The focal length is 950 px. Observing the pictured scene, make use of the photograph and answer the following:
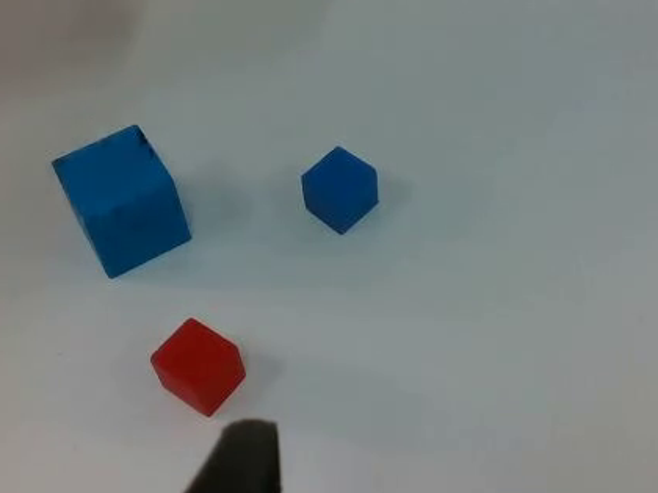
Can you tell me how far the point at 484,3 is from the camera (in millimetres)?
620

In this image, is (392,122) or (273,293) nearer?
(273,293)

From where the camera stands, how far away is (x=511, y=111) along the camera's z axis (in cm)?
55.6

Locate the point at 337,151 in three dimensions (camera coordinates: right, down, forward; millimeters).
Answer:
(5, -51, 507)

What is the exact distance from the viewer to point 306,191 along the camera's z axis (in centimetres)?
50.5

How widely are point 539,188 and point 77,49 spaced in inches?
12.51

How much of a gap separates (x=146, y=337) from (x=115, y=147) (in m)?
0.100

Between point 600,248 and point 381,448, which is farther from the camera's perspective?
point 600,248

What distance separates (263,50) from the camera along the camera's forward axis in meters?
0.611

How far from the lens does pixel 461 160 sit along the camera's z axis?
53.5 centimetres

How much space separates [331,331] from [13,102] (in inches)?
10.76

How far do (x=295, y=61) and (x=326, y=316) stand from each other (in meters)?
0.199

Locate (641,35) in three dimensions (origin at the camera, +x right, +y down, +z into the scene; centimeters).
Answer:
(19.1, -12.9, 58.6)

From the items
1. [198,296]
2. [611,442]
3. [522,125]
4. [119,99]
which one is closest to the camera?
[611,442]

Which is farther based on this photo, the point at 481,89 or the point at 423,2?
the point at 423,2

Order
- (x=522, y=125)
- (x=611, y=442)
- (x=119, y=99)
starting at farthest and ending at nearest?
(x=119, y=99) → (x=522, y=125) → (x=611, y=442)

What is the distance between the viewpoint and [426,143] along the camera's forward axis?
21.49 inches

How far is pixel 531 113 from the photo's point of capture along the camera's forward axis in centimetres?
55.3

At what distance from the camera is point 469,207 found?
1.682 ft

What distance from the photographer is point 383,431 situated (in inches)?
17.05

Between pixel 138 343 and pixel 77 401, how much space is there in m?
0.040

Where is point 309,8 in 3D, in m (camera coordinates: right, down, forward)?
(-0.013, -0.159, 0.635)

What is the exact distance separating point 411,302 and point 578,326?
8.1 cm
